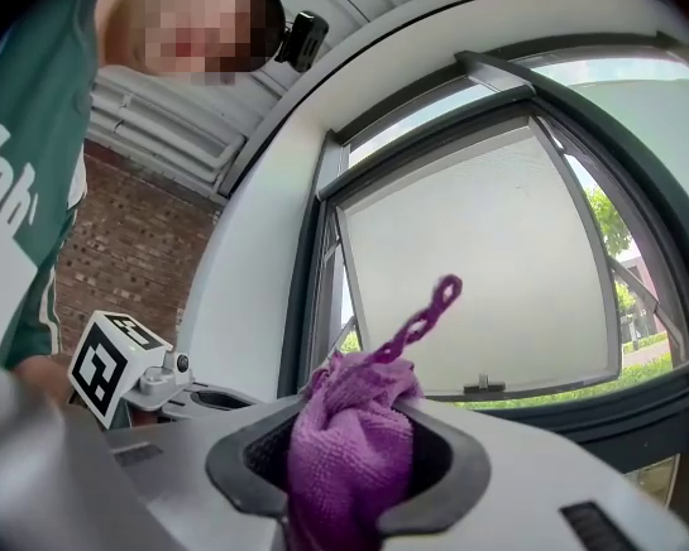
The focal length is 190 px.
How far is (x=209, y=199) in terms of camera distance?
1.463m

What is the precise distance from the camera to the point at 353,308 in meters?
0.683

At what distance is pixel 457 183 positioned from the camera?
1.687 ft

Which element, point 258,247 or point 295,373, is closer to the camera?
point 295,373

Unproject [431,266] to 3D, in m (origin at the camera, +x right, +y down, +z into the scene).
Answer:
(0.254, -0.031, 0.529)

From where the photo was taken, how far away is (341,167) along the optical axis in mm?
1016

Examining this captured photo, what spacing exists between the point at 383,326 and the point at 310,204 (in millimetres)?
552

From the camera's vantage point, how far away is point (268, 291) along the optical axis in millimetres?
541

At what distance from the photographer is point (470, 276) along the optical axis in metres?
0.449

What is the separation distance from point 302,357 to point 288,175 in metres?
0.694

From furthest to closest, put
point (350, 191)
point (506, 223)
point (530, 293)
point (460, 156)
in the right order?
point (350, 191)
point (460, 156)
point (506, 223)
point (530, 293)

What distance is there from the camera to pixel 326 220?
72.4 centimetres

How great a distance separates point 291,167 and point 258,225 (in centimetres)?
36.5

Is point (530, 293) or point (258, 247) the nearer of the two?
point (530, 293)

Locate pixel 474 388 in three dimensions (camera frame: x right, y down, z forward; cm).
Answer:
(34.0, 28.7, 38.2)

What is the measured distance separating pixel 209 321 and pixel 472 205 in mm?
752

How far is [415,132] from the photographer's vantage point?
511 millimetres

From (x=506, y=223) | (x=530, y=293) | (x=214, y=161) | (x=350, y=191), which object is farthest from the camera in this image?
(x=214, y=161)

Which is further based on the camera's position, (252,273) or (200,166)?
(200,166)

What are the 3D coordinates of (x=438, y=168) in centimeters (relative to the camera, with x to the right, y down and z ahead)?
(30.0, -35.7, 55.5)

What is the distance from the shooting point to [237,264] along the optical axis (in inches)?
19.10

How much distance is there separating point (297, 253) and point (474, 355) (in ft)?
2.045

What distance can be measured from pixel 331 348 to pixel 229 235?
450 mm
